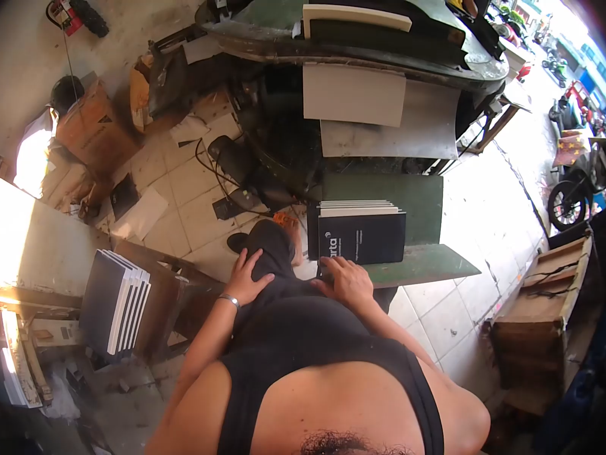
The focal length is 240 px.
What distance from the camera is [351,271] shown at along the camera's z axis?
1.651 ft

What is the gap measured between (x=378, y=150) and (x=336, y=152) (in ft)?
0.397

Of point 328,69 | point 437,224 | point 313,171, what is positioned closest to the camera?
point 328,69

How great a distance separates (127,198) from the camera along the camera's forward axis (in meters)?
1.155

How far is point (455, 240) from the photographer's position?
1.069 m

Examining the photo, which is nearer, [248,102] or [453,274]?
[453,274]

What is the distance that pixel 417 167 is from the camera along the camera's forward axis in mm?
940

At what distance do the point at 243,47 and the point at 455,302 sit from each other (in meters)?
1.329

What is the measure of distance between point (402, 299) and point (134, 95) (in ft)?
5.848

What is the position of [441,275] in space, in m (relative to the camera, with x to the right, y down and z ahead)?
(0.373, 0.126, 0.543)

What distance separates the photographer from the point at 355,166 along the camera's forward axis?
91.6 centimetres

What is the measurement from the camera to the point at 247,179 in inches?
46.52

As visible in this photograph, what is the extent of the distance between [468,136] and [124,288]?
6.035 feet

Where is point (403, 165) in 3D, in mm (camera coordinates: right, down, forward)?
(448, -271, 945)

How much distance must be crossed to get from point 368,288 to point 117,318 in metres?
0.602

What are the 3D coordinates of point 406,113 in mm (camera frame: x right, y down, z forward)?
(303, -324, 572)

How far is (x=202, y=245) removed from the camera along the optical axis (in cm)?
111.4

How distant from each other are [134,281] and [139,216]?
898mm

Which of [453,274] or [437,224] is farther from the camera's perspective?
[437,224]

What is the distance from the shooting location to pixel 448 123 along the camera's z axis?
56.7cm

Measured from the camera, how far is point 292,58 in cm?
42.2

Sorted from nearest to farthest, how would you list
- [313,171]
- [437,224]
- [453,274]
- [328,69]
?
[328,69] < [453,274] < [437,224] < [313,171]

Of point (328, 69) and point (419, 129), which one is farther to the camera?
point (419, 129)
